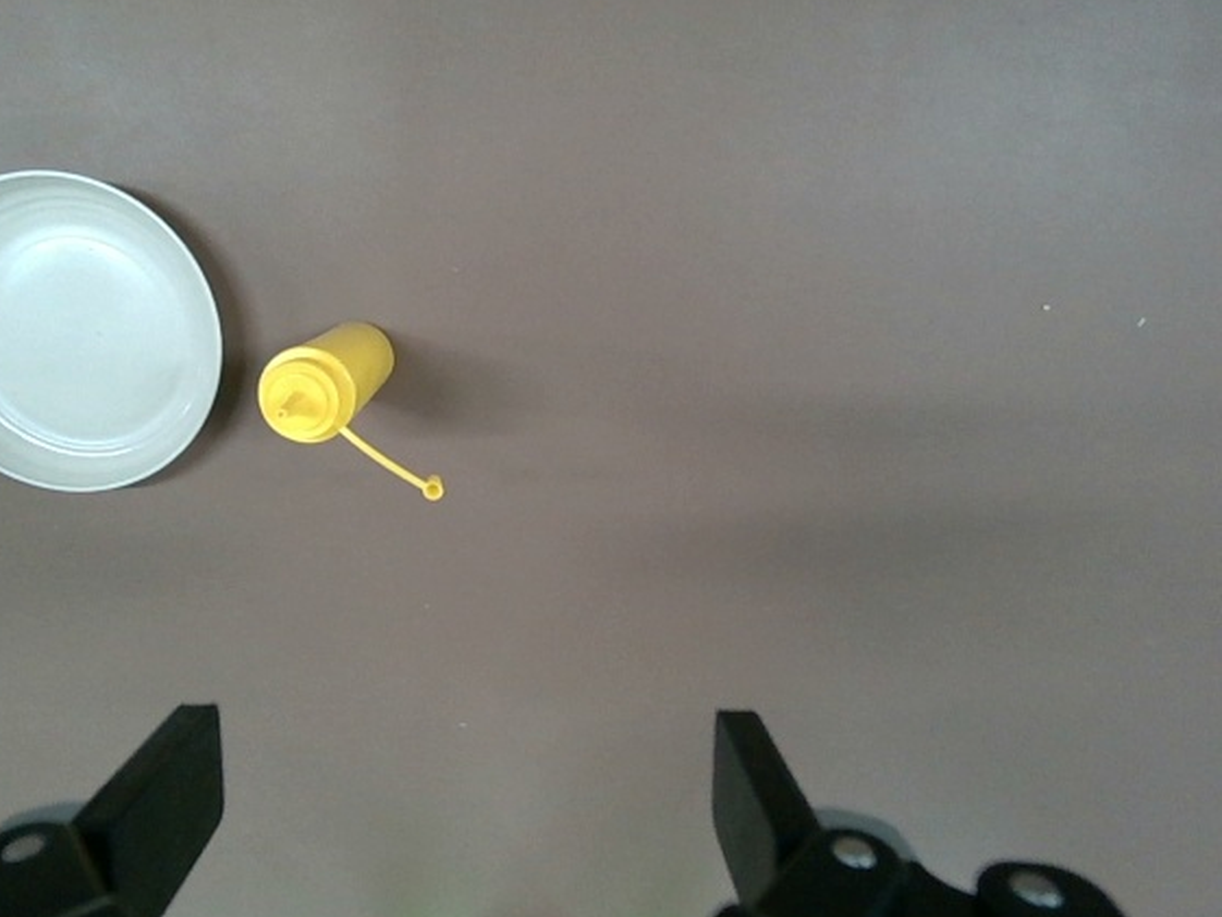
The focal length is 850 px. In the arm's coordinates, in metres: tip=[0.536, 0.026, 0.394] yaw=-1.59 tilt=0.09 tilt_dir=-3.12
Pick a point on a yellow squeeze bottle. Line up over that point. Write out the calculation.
Yellow squeeze bottle: pixel (319, 384)
Going straight down, the gripper lands at: (505, 392)
Offset right in the image ≈ -0.086 m
Offset up in the image ≈ 0.030 m
Image right, in the arm's axes = (cos(yaw), sin(yaw)) = (cos(-1.59), sin(-1.59)) = (-0.019, -1.000)
Image up, in the arm's axes = (-sin(yaw), cos(yaw)) = (1.000, -0.019)
Move = offset right · image right + offset up · image up = -0.086 · (-0.019, -1.000) + 0.030 · (1.000, -0.019) = (0.032, 0.085) m
Target = tip + move = (0.536, 0.026) + (0.032, 0.085) = (0.568, 0.111) m
Distance to move = √(0.032² + 0.085²) = 0.091 m
Lined up before moving (within 0.02 m)? 0.091 ≥ 0.02, so no
